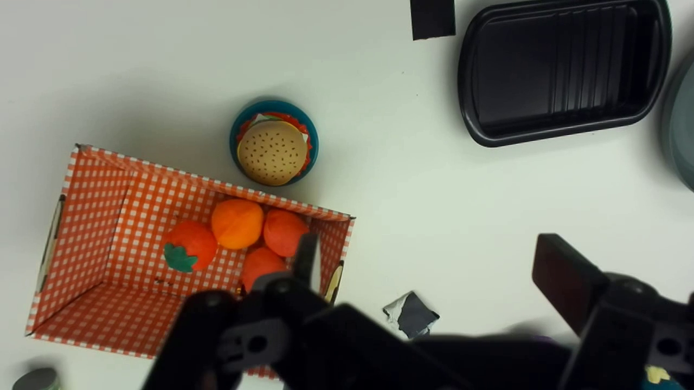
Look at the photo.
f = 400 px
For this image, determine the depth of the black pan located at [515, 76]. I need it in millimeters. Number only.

475

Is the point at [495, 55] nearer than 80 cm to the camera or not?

Yes.

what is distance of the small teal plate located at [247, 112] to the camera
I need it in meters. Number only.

0.438

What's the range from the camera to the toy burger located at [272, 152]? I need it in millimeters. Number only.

394

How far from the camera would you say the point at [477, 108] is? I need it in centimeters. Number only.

48.2

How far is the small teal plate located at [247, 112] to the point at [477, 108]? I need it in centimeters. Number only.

27.2

